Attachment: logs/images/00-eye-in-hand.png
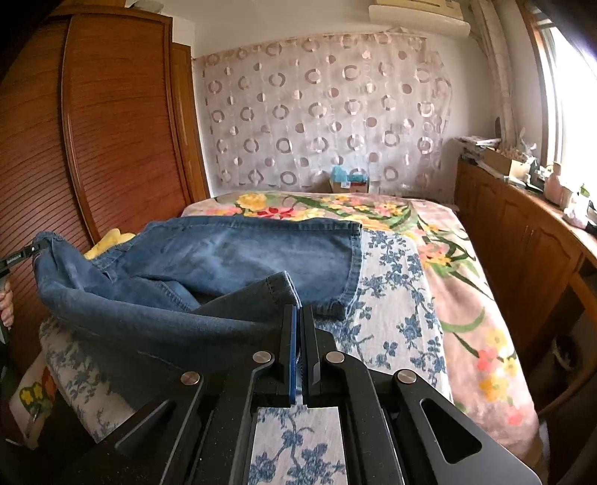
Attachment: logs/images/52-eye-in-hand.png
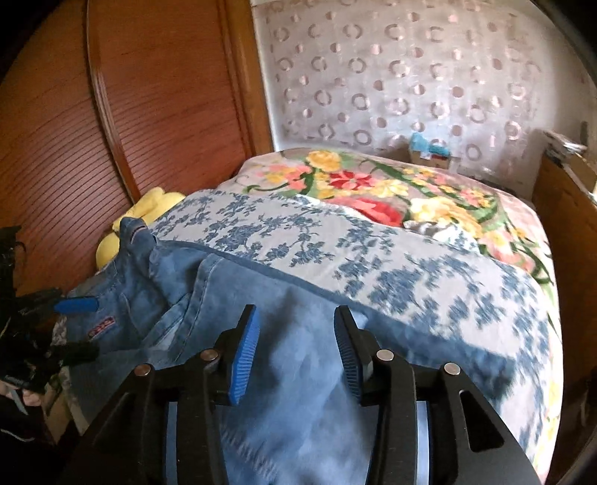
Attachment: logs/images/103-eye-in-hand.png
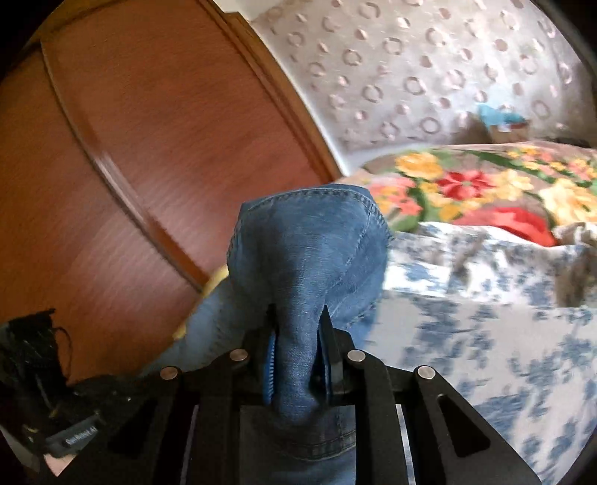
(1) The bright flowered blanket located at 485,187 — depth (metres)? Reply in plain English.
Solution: Somewhere near 0.53 m.
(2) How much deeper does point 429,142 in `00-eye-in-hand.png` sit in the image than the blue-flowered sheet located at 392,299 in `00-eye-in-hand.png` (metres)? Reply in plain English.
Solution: I'd say 1.28 m.
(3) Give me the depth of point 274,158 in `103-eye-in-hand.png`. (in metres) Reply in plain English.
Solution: The depth is 0.76 m.
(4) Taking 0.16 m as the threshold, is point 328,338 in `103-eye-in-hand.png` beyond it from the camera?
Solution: no
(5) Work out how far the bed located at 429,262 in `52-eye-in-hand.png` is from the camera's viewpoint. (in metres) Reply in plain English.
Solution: 0.25 m or so.
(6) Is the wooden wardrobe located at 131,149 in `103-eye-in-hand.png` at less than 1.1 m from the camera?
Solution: yes
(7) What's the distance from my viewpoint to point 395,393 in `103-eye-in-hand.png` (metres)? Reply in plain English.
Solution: 0.06 m, roughly.
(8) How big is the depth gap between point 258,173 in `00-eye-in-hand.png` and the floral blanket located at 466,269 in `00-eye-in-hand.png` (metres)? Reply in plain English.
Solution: Depth difference is 1.43 m.
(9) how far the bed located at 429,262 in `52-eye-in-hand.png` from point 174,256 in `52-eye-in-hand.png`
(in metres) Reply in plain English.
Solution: 0.29 m or so.
